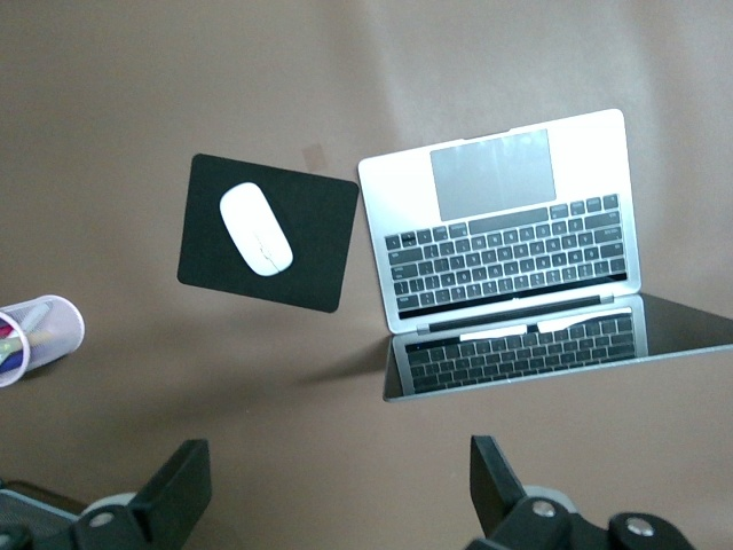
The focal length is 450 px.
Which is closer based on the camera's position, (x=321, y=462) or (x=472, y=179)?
(x=472, y=179)

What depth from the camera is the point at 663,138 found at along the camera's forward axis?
1.627 feet

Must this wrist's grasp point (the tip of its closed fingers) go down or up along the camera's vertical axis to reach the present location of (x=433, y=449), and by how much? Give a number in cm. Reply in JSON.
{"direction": "down", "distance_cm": 15.6}

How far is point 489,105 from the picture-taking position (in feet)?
1.647

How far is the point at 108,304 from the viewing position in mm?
568

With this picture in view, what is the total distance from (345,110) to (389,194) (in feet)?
0.358

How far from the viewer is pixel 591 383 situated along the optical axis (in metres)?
0.544

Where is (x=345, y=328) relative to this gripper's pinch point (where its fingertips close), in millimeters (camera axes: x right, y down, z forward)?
(-20, -2, 389)

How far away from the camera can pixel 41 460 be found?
0.608m

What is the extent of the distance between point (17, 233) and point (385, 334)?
48.5 cm

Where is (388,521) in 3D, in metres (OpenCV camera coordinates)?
(0.025, 0.323, 0.590)

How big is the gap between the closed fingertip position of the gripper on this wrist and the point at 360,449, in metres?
0.442

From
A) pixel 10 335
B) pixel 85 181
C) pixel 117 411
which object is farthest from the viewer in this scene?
pixel 117 411

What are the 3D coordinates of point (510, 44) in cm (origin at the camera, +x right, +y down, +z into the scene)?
(15.6, -26.3, 49.1)

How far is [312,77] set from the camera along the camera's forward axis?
0.509 metres

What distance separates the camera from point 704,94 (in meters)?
0.486

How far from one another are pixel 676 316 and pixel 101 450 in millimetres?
709

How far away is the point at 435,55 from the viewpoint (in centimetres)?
49.8

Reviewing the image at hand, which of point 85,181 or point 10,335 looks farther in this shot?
point 85,181

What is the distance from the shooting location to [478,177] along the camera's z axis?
1.677 ft

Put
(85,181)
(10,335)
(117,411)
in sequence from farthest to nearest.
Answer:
(117,411), (85,181), (10,335)

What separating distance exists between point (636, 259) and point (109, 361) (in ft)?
2.201

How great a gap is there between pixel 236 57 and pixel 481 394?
49.9 cm

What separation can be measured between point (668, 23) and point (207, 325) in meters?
0.633

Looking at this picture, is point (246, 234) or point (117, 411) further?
point (117, 411)

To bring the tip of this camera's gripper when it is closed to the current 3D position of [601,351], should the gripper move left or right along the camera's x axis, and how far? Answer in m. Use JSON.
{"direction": "right", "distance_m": 0.205}

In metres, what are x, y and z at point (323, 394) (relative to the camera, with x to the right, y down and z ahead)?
(-0.060, 0.147, 0.568)
